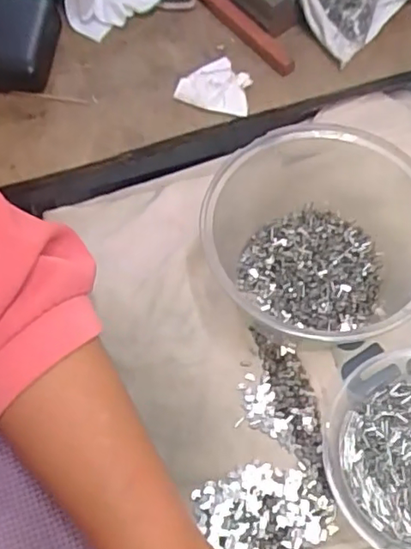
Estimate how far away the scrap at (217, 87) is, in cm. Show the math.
Edge pixels: (176, 86), (250, 86)
Actual size ≈ 5.4 cm
Size in the image = 250 − 176 = 74 px
Focal length ≈ 590 px
Distance from the camera = focal length × actual size / size in the image = 590 × 5.4 / 74 = 43.1 cm
